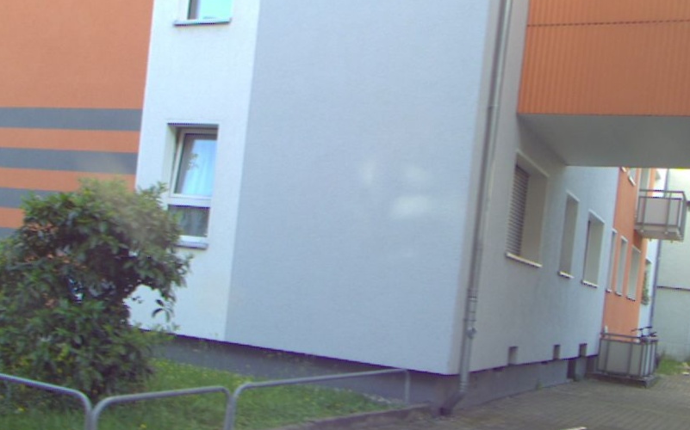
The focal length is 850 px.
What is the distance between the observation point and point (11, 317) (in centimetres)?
669

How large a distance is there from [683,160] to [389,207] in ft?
17.5

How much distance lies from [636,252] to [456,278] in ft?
57.1

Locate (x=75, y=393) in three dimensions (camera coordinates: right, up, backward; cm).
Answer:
(-181, -115, -556)

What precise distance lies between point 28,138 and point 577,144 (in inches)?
311

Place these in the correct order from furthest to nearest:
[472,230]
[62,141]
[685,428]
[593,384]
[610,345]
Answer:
1. [610,345]
2. [593,384]
3. [62,141]
4. [685,428]
5. [472,230]

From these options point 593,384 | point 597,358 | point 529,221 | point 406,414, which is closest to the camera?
point 406,414

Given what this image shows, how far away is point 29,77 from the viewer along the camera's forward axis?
1242 centimetres

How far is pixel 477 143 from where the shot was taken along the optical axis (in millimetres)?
9635

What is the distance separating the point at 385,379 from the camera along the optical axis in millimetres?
9769

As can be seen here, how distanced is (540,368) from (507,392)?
218 cm

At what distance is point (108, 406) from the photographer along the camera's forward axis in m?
6.74

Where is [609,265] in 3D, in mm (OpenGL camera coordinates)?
(6102, -1136, -19865)

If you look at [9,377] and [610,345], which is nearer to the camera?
[9,377]

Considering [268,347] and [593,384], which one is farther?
[593,384]

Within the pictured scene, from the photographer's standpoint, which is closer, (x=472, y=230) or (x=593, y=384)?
(x=472, y=230)

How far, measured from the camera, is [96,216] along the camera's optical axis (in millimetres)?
6473

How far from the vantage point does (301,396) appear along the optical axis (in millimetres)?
8353

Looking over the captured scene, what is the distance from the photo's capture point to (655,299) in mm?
29708

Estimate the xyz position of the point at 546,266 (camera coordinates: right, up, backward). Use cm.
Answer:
(315, -79, -1347)

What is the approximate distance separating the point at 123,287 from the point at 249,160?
3.89 meters

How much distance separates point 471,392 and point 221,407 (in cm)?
445

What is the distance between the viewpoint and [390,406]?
29.6ft
